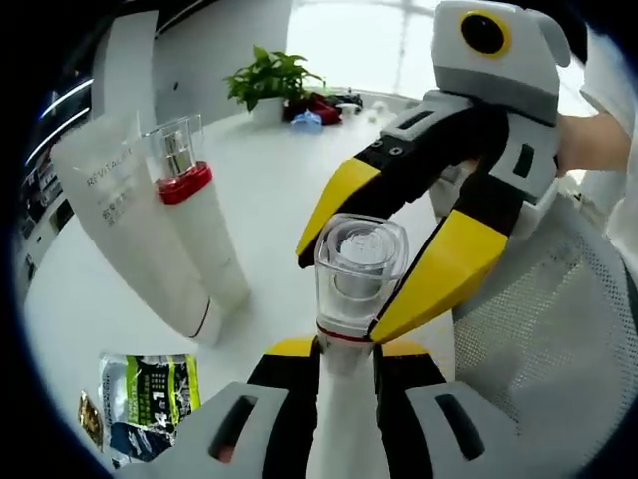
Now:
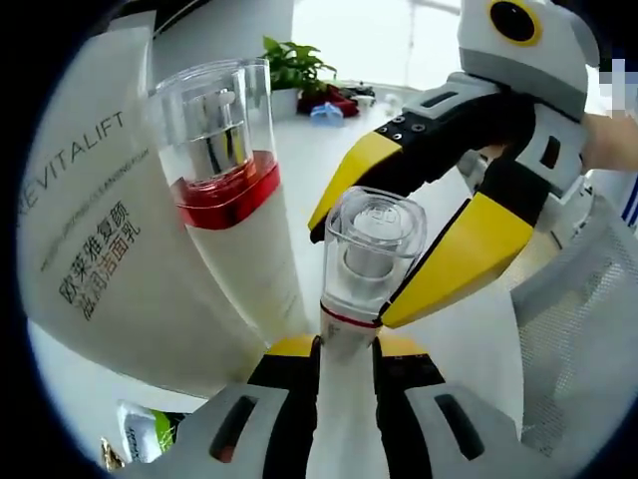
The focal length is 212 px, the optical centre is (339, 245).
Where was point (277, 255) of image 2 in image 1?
[211, 224]
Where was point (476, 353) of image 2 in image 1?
hidden
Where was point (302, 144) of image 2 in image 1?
[279, 150]
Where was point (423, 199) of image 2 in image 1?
hidden
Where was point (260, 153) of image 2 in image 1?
[200, 162]
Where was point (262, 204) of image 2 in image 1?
[199, 191]
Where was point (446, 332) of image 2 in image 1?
hidden
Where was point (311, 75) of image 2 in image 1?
[296, 84]
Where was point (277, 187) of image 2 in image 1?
[209, 182]
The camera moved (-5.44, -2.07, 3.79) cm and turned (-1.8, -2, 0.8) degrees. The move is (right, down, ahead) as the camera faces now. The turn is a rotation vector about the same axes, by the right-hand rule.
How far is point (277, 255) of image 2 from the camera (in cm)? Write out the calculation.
Match in image 1: (211, 224)
Lens distortion: too large to triangulate
Depth: about 8.4 cm
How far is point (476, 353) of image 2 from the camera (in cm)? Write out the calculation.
Match in image 1: hidden, so can't triangulate
Depth: about 13.5 cm
